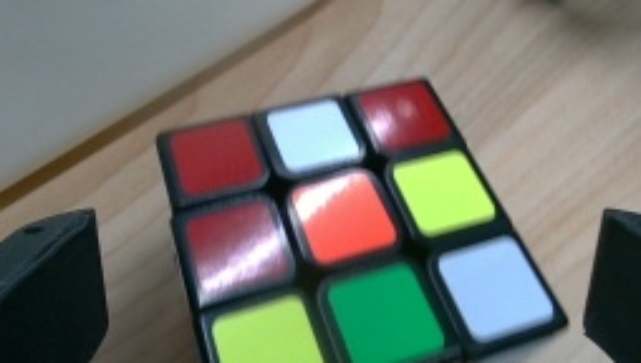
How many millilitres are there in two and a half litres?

2,500 millilitres

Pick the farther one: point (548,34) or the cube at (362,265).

point (548,34)

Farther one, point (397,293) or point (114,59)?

point (114,59)

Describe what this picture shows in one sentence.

A three-by-three puzzle cube with red, white, yellow, orange and green tiles sits on a light wood-grain surface between two black gripper fingers.

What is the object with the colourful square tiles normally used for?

Solving as a puzzle

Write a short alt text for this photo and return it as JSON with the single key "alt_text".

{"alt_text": "A scrambled puzzle cube on a light wooden surface, seen between two dark gripper fingers"}

